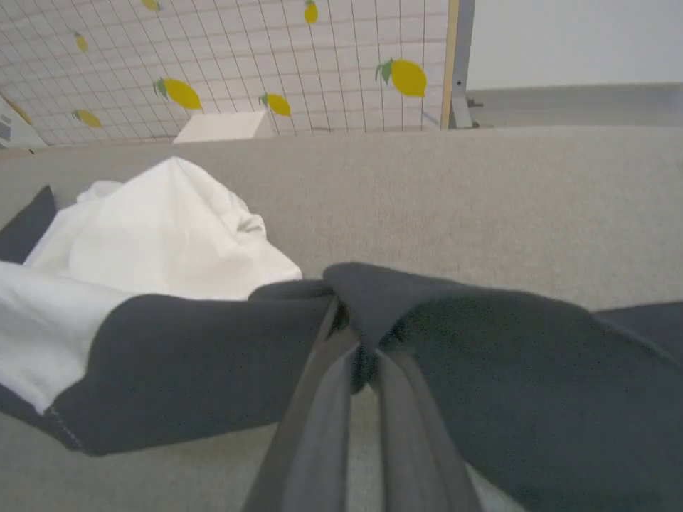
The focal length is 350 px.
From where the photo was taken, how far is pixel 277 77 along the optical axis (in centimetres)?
86.1

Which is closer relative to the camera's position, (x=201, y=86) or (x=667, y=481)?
(x=667, y=481)

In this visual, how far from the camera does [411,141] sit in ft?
1.231

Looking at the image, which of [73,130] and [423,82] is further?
[73,130]

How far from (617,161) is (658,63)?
34.22 inches

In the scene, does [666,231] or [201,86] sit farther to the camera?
[201,86]

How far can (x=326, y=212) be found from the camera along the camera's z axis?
1.028 ft

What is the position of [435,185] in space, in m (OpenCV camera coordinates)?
(0.087, -0.064, 0.318)

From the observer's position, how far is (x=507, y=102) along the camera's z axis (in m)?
0.982

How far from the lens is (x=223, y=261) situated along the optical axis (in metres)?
0.264

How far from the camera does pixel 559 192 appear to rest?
0.294m

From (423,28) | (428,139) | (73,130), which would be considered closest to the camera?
(428,139)

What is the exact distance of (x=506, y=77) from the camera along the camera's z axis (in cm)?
93.0

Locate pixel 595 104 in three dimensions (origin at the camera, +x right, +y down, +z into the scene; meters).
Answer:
(0.715, -0.426, 0.946)

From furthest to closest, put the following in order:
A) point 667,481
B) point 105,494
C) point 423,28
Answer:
point 423,28 → point 105,494 → point 667,481

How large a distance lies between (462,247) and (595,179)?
15.0 centimetres

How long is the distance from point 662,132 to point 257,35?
30.87 inches

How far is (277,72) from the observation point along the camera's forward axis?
85.0 cm

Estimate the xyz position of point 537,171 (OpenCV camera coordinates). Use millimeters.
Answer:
(181, -78, 316)

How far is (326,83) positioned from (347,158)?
58.5 cm

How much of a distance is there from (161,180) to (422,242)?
0.227 metres

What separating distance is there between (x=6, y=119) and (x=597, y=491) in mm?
1602

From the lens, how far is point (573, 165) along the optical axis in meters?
0.316
